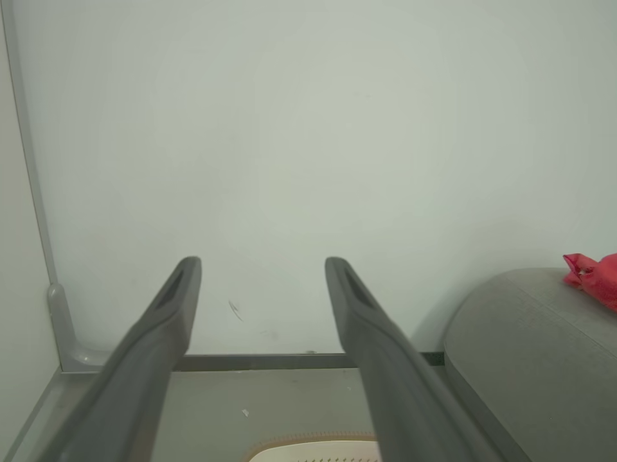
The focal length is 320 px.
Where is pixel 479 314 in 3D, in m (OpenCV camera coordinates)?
(0.354, 0.173, 0.699)

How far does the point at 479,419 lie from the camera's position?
0.706 meters

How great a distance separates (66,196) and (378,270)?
2.062 ft

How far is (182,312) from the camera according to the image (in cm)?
7.9

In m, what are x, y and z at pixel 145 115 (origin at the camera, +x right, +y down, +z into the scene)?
(-0.263, -0.187, 0.478)

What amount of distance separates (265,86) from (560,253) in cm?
77.6

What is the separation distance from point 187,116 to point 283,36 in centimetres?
19.7

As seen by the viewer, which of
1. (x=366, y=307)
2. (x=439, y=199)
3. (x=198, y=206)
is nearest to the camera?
(x=366, y=307)

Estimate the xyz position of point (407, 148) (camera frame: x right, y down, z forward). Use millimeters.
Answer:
(181, -153, 603)

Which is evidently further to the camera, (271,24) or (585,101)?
(585,101)

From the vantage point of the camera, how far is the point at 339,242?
66.3 cm

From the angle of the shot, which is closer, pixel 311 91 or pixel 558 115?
pixel 311 91

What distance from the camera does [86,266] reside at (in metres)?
0.556

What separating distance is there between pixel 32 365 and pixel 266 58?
64.6 cm

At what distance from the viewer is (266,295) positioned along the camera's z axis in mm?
682

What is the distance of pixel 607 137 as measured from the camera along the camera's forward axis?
0.680 meters

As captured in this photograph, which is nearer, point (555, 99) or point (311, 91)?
point (311, 91)

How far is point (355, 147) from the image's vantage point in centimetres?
58.1

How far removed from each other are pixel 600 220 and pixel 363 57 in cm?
68.2

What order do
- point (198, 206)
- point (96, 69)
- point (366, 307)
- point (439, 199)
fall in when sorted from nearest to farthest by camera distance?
point (366, 307) < point (96, 69) < point (198, 206) < point (439, 199)

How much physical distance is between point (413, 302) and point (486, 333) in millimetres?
156

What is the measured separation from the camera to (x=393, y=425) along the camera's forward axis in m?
0.064

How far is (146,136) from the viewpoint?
0.490 m
